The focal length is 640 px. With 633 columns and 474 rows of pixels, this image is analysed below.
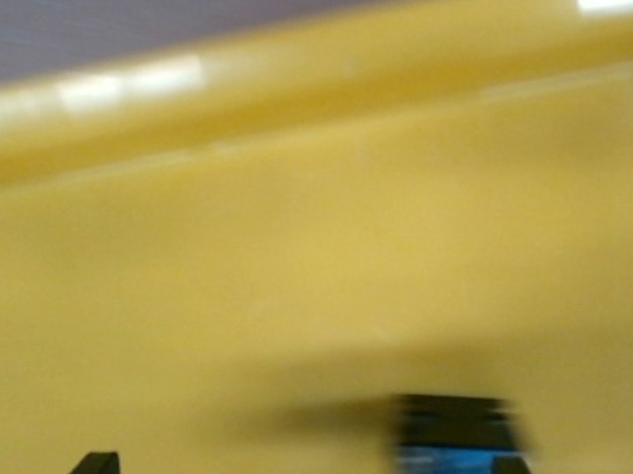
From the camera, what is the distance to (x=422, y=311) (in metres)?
0.188

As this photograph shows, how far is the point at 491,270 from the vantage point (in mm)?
183

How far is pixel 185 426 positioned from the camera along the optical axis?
0.203 meters

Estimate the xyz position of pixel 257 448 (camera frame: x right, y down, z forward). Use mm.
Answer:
(-19, 67, 203)

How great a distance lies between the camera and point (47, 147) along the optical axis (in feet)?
0.547

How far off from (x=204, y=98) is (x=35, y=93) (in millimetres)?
43

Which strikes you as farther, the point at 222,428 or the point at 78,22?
the point at 222,428

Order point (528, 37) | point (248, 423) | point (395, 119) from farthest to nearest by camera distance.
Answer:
1. point (248, 423)
2. point (395, 119)
3. point (528, 37)

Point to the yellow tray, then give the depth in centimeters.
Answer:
[154,288], 19.3 centimeters

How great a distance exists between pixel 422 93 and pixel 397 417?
0.097 meters

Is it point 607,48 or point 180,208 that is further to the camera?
point 180,208

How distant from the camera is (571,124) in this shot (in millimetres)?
171

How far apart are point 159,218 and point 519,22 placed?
0.111 metres

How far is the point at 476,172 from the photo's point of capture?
0.177 metres

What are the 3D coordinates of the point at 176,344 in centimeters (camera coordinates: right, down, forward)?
(-4.2, 3.3, 19.7)

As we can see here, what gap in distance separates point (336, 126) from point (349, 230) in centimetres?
3.0

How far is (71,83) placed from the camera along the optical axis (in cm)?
16.1

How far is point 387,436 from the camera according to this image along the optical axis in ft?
0.651
